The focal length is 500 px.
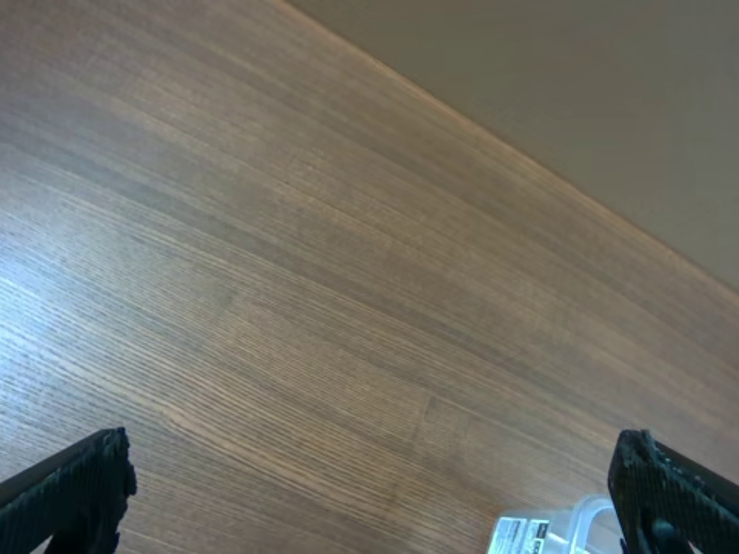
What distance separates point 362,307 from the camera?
1.272 ft

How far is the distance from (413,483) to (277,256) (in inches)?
7.57

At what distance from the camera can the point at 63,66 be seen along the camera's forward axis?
373 mm

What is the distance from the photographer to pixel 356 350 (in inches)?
14.69

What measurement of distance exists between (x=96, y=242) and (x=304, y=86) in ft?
0.73

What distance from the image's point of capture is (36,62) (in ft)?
1.20

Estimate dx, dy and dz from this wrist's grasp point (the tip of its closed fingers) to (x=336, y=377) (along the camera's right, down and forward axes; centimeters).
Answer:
(-2.4, 3.9, 26.5)

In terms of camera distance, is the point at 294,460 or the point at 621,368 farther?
the point at 621,368

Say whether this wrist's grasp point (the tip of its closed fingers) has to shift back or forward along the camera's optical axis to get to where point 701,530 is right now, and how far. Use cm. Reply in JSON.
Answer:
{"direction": "back", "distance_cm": 2.5}

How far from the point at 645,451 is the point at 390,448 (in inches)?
11.37

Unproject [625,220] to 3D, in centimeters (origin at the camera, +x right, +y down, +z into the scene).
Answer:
(27.8, -6.1, 53.8)

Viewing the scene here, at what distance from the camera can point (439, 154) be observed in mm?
475

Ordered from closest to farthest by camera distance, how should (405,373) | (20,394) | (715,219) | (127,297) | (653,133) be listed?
(20,394) → (127,297) → (405,373) → (653,133) → (715,219)

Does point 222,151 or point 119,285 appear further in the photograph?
point 222,151

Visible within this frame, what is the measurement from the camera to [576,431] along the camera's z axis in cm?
41.7

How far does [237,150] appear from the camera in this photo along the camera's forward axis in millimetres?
399

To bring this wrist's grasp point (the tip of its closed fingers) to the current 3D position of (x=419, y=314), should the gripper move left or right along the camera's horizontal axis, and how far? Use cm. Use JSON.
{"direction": "right", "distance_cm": 4.0}

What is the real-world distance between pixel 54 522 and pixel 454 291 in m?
0.37

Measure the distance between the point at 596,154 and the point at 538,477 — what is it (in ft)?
1.01

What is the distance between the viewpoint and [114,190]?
1.155 ft

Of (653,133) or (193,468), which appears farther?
(653,133)

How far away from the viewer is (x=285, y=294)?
14.53 inches

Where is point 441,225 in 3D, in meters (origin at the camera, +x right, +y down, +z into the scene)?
(0.064, -0.046, 0.445)

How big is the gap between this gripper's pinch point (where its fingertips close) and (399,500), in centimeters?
27.7

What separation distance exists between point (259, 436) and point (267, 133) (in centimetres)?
24.1

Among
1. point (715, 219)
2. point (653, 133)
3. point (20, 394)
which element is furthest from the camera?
point (715, 219)

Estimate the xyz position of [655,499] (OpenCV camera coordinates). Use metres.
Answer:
(0.046, 0.036, 0.080)
